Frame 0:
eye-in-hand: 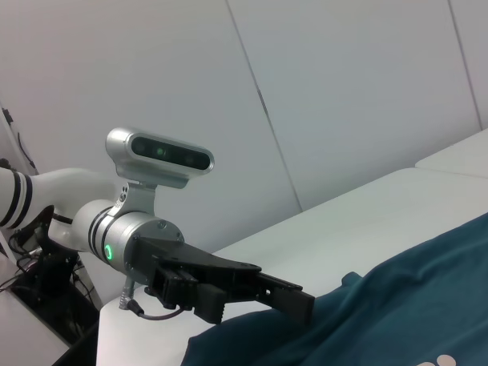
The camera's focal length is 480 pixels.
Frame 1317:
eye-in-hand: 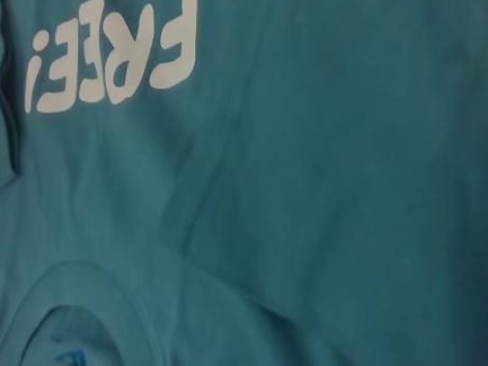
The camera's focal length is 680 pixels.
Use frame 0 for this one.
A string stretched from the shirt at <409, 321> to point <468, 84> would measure 66.3 cm.
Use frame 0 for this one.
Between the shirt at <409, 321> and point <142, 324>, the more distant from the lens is point <142, 324>.
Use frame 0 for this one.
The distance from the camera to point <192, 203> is 90.6 cm.
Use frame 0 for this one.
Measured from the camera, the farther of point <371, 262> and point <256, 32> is point <256, 32>.
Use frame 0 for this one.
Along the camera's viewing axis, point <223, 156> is 90.4 cm out.
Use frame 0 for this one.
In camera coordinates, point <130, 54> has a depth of 84.0 cm.
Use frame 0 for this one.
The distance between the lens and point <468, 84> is 94.6 cm.
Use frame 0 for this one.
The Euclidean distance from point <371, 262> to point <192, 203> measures 40.4 cm.
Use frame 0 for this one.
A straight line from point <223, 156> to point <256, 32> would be 22.9 cm long.
